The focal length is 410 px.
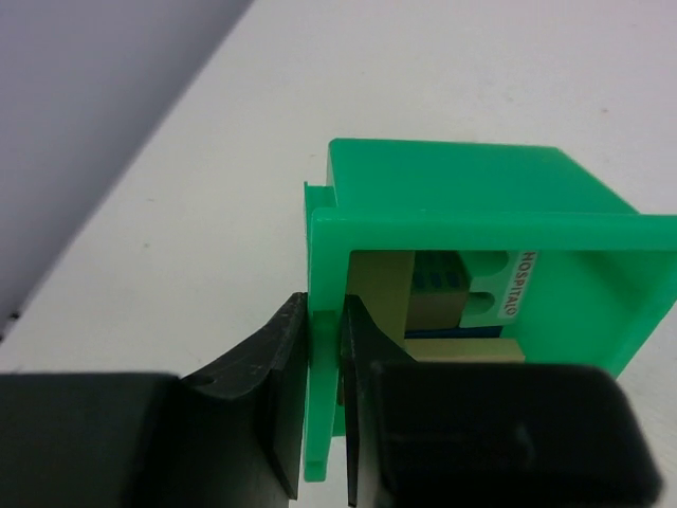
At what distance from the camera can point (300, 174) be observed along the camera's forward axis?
38.2 centimetres

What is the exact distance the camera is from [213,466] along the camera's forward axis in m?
0.054

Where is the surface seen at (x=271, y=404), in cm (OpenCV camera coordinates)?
(-1.3, 2.7, 7.5)

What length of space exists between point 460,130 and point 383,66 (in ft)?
0.343

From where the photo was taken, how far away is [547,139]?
0.325 m

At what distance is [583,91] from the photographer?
1.073 feet

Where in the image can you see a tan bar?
[465,349]

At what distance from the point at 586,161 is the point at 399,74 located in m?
0.179

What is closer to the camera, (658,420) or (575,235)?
(575,235)

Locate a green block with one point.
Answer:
(439, 277)

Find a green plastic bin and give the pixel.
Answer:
[476, 191]

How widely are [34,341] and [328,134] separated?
363mm

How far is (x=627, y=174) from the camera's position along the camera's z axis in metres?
0.301

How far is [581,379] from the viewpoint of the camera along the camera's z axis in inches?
1.35

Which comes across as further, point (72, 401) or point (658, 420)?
point (658, 420)

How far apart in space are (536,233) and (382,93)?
29.8cm

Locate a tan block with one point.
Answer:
(381, 291)

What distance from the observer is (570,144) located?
0.318m

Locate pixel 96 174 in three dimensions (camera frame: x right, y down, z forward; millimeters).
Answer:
(-297, -99, 488)

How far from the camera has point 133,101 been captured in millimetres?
474
